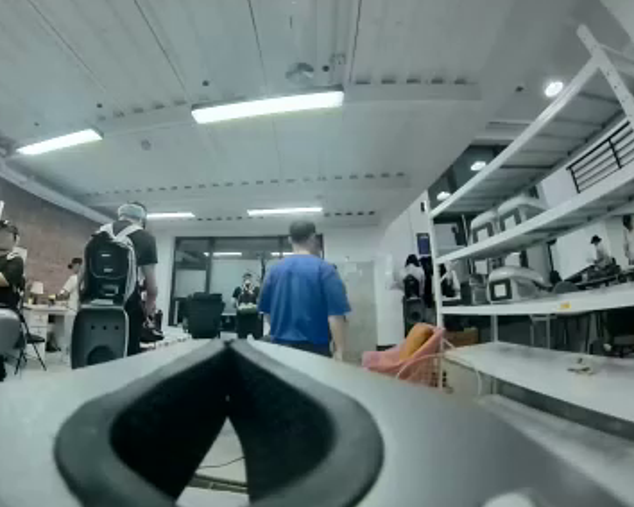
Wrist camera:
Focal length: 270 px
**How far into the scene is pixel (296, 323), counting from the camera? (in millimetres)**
Roughly 1675 mm from the viewpoint.

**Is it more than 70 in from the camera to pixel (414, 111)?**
Yes

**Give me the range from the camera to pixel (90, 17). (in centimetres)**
It's roughly 94.8 cm from the lens.

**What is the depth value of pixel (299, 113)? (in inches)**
Roughly 97.4 in.

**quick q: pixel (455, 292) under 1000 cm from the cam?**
Yes

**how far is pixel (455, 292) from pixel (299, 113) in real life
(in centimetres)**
Roughly 461.5 cm in a straight line.

